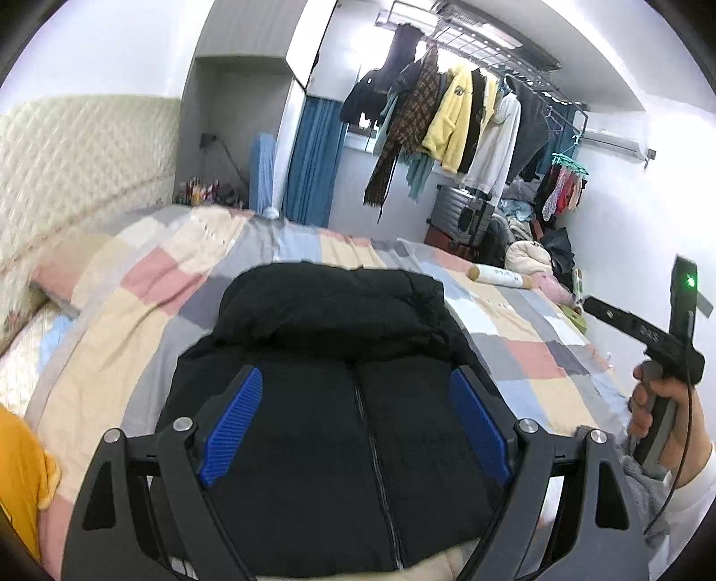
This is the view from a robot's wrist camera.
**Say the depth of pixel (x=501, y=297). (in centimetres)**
99.2 centimetres

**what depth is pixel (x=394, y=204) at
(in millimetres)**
2448 millimetres

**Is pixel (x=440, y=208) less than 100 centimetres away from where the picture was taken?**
no

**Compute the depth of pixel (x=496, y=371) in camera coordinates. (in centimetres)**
58.9 centimetres

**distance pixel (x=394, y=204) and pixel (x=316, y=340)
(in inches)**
89.0 inches

